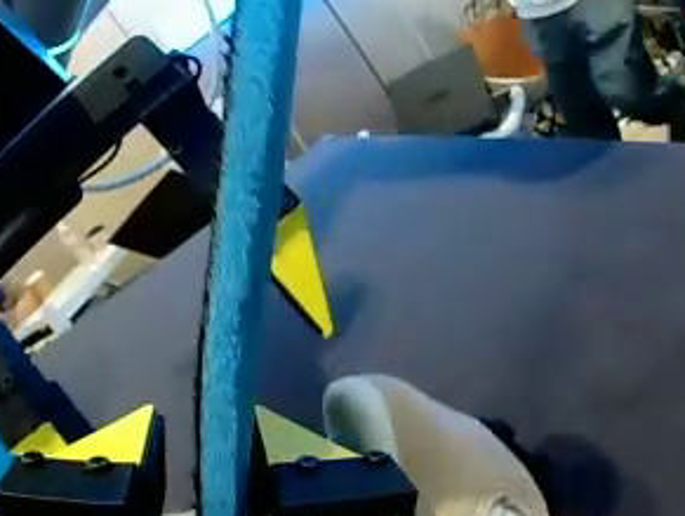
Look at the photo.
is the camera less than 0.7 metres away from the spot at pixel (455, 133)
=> No
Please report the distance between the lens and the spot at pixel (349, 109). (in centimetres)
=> Approx. 205.2 centimetres
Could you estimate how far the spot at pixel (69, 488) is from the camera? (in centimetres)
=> Approx. 7.0 centimetres
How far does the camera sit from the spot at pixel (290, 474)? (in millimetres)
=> Approx. 83 millimetres
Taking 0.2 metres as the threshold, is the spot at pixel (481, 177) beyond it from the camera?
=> Yes
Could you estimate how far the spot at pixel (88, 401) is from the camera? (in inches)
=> Approx. 20.0 inches
